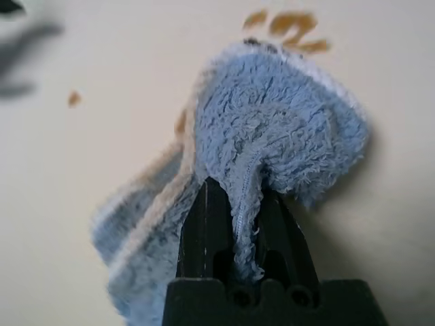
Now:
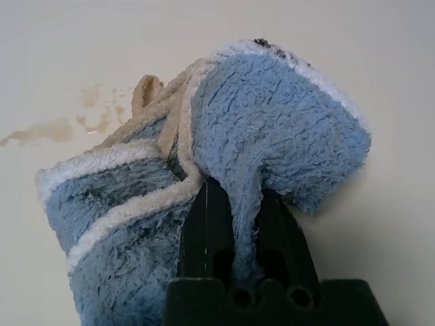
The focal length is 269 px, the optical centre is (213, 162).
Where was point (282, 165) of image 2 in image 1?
moved
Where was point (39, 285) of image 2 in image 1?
hidden
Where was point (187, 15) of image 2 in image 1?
out of view
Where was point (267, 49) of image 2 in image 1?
moved
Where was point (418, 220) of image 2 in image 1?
out of view
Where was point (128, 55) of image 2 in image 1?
out of view
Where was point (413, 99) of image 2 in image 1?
out of view
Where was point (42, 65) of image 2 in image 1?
out of view
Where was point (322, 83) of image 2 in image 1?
moved
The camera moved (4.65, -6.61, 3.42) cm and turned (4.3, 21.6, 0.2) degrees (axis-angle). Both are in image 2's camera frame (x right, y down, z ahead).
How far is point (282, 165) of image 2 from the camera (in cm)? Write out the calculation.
In image 1: it moved, so can't triangulate
Depth ~ 10.2 cm
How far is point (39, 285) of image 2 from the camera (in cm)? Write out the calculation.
In image 1: hidden, so can't triangulate
Depth ~ 11.9 cm
